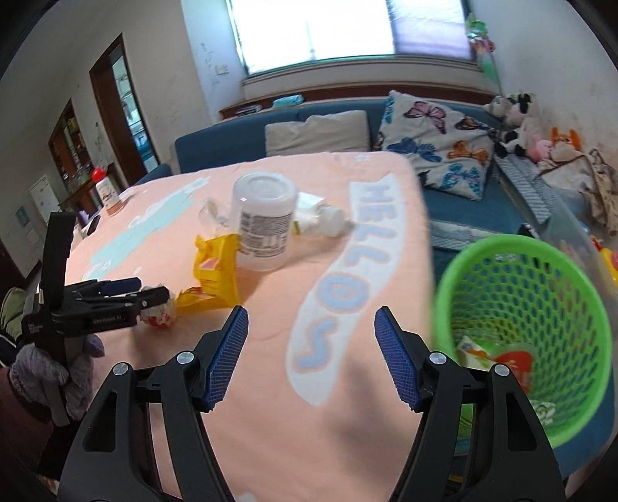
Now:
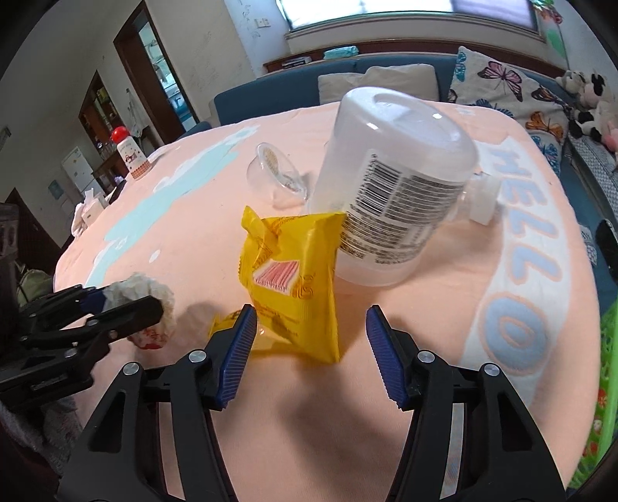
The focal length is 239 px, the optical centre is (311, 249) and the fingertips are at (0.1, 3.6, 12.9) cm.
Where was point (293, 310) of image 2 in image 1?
[215, 277]
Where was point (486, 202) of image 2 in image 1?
[329, 224]
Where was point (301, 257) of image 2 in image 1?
[218, 254]
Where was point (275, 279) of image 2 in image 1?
[209, 265]
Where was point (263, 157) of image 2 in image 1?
[207, 207]
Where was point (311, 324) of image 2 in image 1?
[223, 283]
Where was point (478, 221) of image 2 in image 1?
[329, 235]
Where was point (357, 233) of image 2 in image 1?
[243, 242]
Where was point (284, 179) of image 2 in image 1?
[220, 220]
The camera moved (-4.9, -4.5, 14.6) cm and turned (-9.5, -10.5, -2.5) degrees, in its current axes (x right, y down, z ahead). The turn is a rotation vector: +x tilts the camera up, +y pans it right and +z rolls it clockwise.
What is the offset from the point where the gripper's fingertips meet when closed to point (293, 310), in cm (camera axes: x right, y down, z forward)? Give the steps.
Match in image 1: (215, 277)
Lens distortion: small
Without the rotation = (215, 277) rotated by (9.5, 10.5, 2.5) degrees = (263, 234)
Disparity in y = 234 - 310 = -76 px
Pixels from centre = 234 - 249 = -15 px
Depth = (focal length × move down - pixels from centre × move ahead) / disparity = (239 × (-4.5) - (-15) × 14.6) / (-76) = (-1075.5 - (-219)) / (-76) = -856.5 / (-76) = 11.3 cm
Right of the camera = (x - centre x) × depth / focal length = (293 - 311) × 11.3 / 239 = -0.9 cm
Down from the camera = (y - centre y) × depth / focal length = (310 - 249) × 11.3 / 239 = 2.9 cm
Offset = (right, down, depth) - fingertips = (-0.9, 2.9, 11.3) - (0.1, 3.6, 12.9) = (-1.0, -0.7, -1.6) cm
If I closed now, would that point be between the fingertips? maybe
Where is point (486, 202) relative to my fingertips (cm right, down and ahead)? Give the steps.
Match in image 1: (329, 224)
Lens distortion: too large to triangulate
Depth ≈ 13.8 cm
Right of the camera ≈ 12.9 cm
Down from the camera ≈ -3.4 cm
Offset = (right, down, depth) - fingertips = (12.9, -3.4, 13.8) - (0.1, 3.6, 12.9) = (12.8, -7.0, 0.9) cm
If I closed now, would that point be between the fingertips? no
